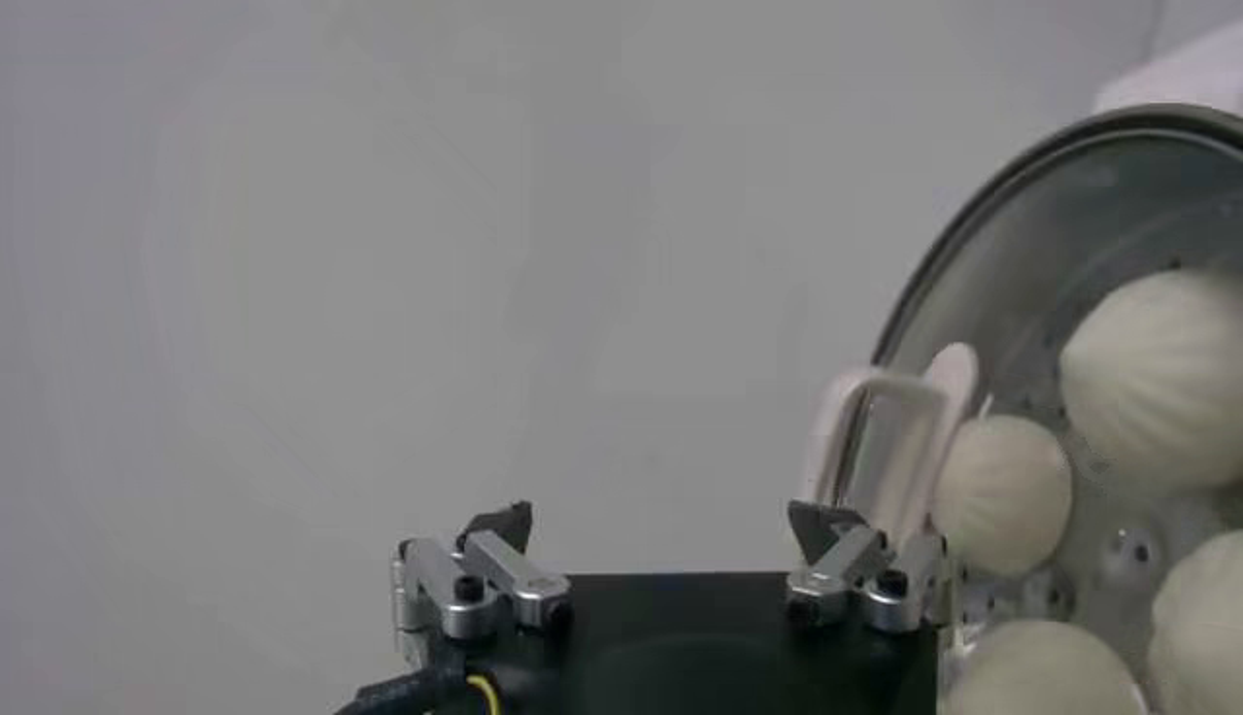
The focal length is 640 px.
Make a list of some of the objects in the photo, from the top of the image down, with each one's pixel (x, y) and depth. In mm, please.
metal steamer tray: [1106, 203], 246 mm
white steamed bun: [1152, 377], 205 mm
white steamed bun: [1003, 494], 295 mm
white steamed bun: [1028, 667], 244 mm

